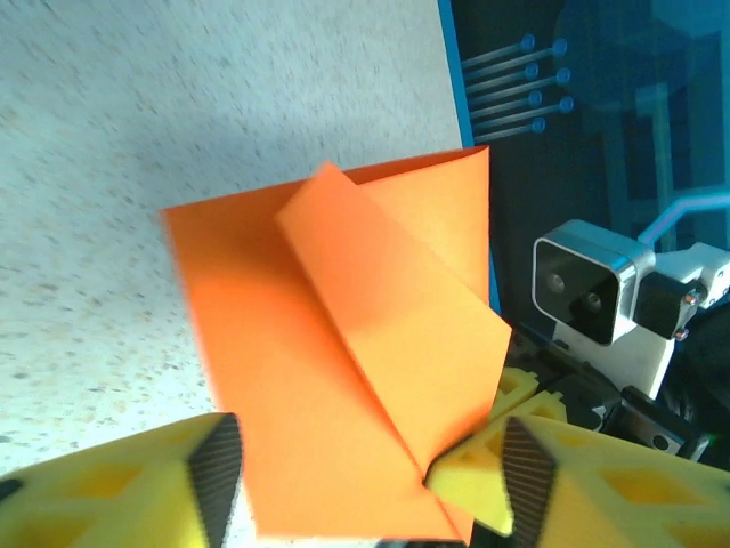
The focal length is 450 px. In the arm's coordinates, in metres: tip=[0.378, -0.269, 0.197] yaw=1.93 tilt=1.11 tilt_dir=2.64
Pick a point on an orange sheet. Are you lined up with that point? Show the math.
Orange sheet: at (313, 320)
Spot straight below the gripper: (29, 383)
Gap right in the picture ≈ 0.012 m
Gap up in the picture ≈ 0.026 m
Picture right, in the arm's axes = (cos(yaw), sin(yaw)) = (cos(1.93), sin(1.93)) = (-0.352, 0.936)
Picture up, in the arm's axes = (-sin(yaw), cos(yaw)) = (-0.936, -0.352)
Move = gap right · picture right + gap up · picture up = 0.012 · (-0.352, 0.936) + 0.026 · (-0.936, -0.352) = (-0.029, 0.002) m
Goal = tip + move = (0.378, -0.269) + (-0.029, 0.002) = (0.349, -0.267) m
Length of the move = √((-0.029)² + 0.002²) = 0.029 m
Lined up (within 0.02 m)? 0.029 ≥ 0.02, so no
